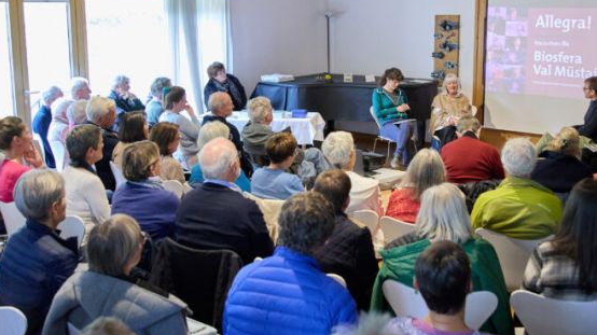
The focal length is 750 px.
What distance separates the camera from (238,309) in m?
2.49

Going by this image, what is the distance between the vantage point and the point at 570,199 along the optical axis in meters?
2.97

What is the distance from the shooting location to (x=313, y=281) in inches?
95.2

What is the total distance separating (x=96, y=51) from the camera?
911cm

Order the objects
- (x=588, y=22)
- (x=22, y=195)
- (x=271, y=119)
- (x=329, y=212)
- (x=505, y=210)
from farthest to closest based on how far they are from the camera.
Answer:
(x=588, y=22)
(x=271, y=119)
(x=505, y=210)
(x=22, y=195)
(x=329, y=212)

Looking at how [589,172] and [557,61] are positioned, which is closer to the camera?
[589,172]

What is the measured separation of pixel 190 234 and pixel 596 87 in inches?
198

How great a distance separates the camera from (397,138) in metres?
8.87

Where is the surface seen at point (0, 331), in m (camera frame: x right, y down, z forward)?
(-1.13, 0.63, 2.94)

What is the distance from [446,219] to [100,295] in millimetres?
1365

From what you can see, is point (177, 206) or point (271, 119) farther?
point (271, 119)

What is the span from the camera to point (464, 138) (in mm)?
5163

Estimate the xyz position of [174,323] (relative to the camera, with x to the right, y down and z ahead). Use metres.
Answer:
(-0.42, 0.53, 2.58)

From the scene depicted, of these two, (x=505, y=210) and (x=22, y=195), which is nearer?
(x=22, y=195)

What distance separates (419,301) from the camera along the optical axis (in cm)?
290

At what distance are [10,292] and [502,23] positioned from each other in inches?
300

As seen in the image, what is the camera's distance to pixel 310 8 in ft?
36.9

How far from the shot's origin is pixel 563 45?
28.7 feet

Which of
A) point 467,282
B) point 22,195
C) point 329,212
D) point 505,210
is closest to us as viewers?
point 467,282

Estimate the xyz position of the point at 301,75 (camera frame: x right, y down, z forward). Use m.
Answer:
(0.04, -1.36, 11.16)

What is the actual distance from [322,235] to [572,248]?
1076mm

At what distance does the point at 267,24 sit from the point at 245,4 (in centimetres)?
49

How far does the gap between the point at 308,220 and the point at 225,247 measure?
101 centimetres
